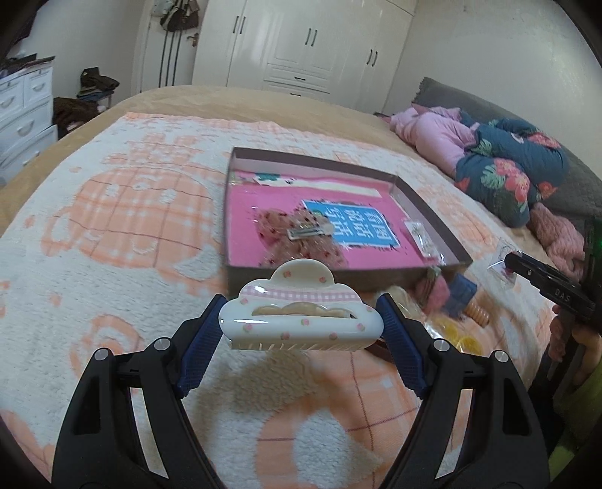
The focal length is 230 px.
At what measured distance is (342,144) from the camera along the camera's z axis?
57.5 cm

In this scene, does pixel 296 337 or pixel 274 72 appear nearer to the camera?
pixel 296 337

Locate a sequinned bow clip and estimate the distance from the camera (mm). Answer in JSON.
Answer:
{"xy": [301, 241], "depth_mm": 207}

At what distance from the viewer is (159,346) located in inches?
2.52

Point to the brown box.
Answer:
[339,277]

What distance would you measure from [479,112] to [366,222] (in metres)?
1.79

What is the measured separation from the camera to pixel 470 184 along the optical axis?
2.081 feet

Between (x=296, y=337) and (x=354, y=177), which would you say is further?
(x=354, y=177)

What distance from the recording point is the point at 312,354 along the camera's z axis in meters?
0.15

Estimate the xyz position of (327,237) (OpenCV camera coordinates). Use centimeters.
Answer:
(2.5, -0.2, 21.7)

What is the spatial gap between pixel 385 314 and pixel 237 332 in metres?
0.07

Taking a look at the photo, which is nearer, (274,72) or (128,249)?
(128,249)

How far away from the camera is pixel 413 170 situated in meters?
0.61

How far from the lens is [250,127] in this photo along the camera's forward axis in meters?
0.51

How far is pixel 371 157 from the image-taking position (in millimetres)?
541

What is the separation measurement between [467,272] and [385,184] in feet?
0.71

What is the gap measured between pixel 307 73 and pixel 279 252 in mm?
2678

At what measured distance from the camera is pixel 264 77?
2056mm

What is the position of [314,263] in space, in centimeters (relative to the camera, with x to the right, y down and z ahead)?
(0.6, 1.1, 10.4)
